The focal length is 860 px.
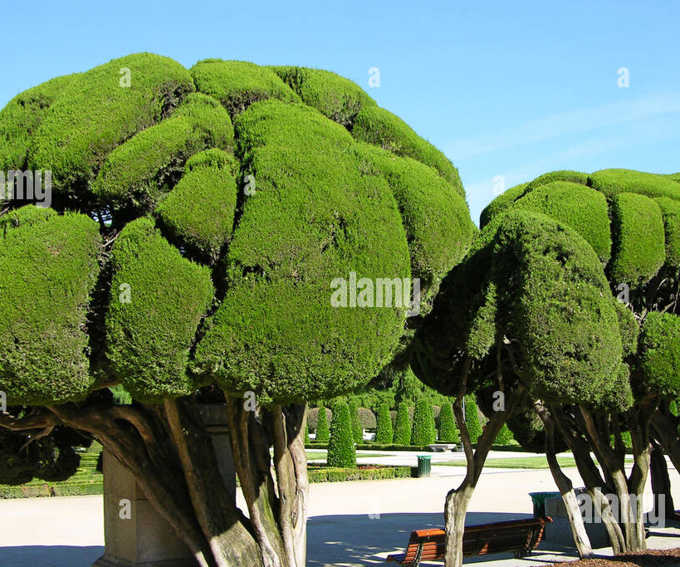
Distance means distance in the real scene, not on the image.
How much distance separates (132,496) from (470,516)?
10.4 m

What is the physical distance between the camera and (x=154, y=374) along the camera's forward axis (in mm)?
7787

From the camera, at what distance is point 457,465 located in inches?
1363

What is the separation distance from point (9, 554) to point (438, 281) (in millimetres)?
10397

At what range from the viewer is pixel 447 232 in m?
9.14

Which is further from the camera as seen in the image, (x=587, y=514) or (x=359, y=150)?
(x=587, y=514)

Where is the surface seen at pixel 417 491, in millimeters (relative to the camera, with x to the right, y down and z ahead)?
(2279, 6152, 25084)

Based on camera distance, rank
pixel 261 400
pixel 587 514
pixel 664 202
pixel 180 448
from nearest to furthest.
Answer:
pixel 261 400 < pixel 180 448 < pixel 664 202 < pixel 587 514

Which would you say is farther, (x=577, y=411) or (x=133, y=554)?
(x=577, y=411)

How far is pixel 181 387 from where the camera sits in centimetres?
795

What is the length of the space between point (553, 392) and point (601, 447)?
3925 millimetres

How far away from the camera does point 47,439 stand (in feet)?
37.2

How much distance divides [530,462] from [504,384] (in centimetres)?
2412

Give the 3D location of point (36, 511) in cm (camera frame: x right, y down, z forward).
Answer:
(-753, 568, 2147)

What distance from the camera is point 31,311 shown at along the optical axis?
7639 mm

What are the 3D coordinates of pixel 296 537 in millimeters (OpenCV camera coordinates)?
(-518, 3043, 10200)

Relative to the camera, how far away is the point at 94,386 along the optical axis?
29.0ft

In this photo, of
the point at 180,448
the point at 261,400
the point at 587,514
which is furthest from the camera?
the point at 587,514

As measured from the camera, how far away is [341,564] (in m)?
13.6

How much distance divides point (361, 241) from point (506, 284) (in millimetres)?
2650

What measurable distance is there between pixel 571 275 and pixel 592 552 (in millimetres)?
5762

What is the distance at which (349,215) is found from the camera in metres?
8.42

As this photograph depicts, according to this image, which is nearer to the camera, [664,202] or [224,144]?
[224,144]
